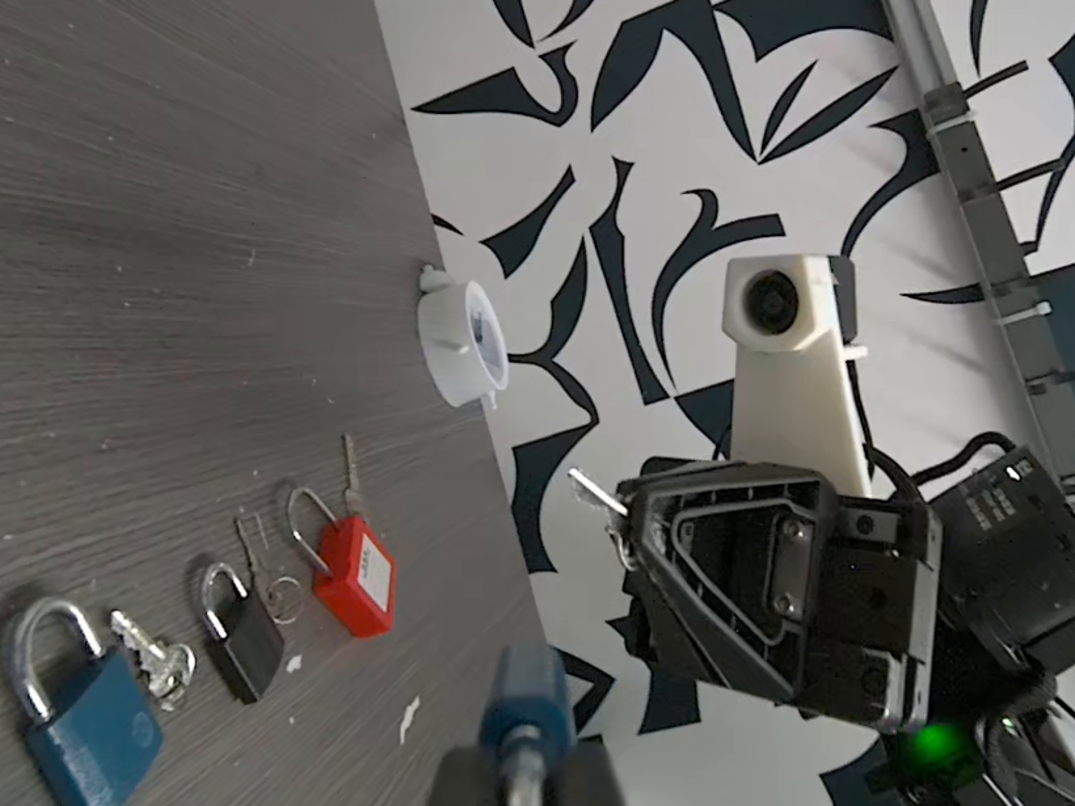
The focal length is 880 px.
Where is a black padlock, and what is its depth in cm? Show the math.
Pixel: (243, 634)
Endpoints: (208, 568), (269, 690)
Apparent span = √((269 - 208)² + (690 - 568)²) = 136 px
Actual span ≈ 5.2 cm
Distance = focal length · actual span / apparent span = 880 · 5.2 / 136 = 33.6 cm
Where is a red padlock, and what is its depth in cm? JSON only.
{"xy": [357, 574], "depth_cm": 43.2}
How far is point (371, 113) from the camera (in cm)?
71.3
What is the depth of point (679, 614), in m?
0.248
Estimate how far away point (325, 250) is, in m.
0.556
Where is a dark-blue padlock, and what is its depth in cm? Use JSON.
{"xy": [95, 733], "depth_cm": 26.4}
